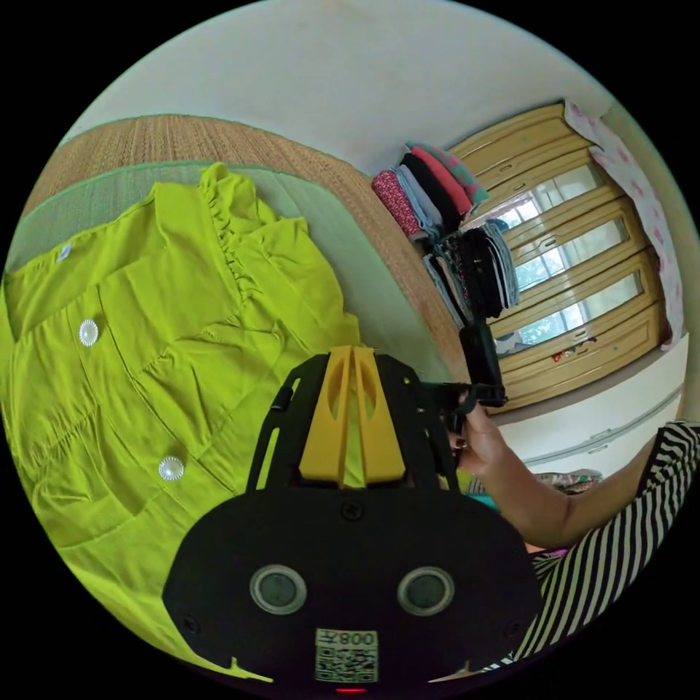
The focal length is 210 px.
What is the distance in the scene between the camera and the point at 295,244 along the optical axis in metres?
0.21

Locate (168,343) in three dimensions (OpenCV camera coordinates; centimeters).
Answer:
(-13.1, -1.0, 11.0)

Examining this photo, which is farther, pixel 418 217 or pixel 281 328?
pixel 418 217

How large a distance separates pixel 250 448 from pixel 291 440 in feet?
0.28

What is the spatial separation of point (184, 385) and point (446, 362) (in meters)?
0.54

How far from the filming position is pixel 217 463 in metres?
0.11

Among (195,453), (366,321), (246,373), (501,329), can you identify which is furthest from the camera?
(501,329)

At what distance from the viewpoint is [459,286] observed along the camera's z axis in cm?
70.3

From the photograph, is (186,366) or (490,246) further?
(490,246)

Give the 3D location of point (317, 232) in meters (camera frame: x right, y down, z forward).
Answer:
(-0.058, -0.208, 0.303)

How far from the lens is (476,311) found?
0.70 m

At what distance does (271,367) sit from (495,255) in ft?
2.82

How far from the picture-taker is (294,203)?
28.3cm

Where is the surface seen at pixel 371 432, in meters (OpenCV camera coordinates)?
(0.007, 0.029, 0.075)

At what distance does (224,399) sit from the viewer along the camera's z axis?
0.419ft

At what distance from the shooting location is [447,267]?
2.305 feet

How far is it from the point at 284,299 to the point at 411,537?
195 mm

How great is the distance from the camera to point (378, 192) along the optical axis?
67.0 cm

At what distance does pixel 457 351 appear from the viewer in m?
0.61

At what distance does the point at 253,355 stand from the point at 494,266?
33.70 inches

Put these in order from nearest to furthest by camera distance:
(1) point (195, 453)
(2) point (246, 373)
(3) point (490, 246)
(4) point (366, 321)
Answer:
(1) point (195, 453)
(2) point (246, 373)
(4) point (366, 321)
(3) point (490, 246)

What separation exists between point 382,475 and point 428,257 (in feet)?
2.86
